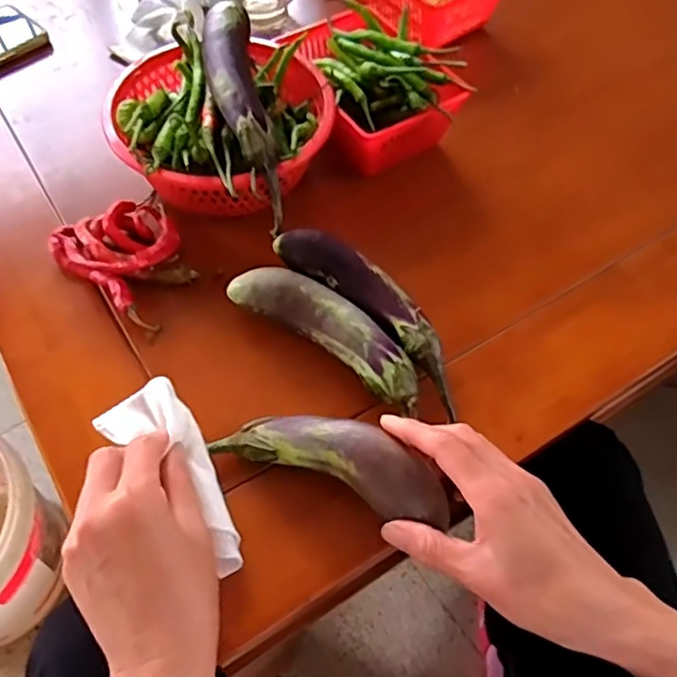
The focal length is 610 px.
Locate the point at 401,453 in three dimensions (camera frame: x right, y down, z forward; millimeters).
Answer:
(37, 68, 356)

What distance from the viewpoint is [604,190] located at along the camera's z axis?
56.0cm

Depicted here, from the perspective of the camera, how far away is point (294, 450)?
0.372 m

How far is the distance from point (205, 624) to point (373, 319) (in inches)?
8.78

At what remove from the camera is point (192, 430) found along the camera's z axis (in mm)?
376

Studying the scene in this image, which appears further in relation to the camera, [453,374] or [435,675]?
[435,675]

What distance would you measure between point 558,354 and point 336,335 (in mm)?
169

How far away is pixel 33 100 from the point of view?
0.593 m

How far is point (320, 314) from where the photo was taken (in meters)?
0.421

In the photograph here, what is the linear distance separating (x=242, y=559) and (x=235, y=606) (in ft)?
0.084

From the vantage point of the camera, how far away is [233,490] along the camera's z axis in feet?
1.228

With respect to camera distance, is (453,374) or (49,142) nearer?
(453,374)

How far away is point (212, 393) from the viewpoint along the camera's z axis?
43.6 cm

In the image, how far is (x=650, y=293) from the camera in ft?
1.624

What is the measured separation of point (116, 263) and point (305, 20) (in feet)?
1.370

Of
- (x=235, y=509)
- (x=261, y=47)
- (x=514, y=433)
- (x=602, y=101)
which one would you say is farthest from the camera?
(x=602, y=101)

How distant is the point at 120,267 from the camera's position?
45.3cm

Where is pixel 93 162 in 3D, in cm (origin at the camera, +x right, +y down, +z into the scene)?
(-22.4, -16.1, 55.2)

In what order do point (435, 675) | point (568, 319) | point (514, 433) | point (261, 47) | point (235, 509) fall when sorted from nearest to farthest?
point (235, 509) → point (514, 433) → point (568, 319) → point (261, 47) → point (435, 675)

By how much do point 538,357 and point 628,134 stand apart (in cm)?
28.6

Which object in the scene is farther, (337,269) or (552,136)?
(552,136)

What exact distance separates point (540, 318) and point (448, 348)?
7.5cm

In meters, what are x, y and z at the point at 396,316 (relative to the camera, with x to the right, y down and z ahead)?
(0.040, -0.015, 0.427)
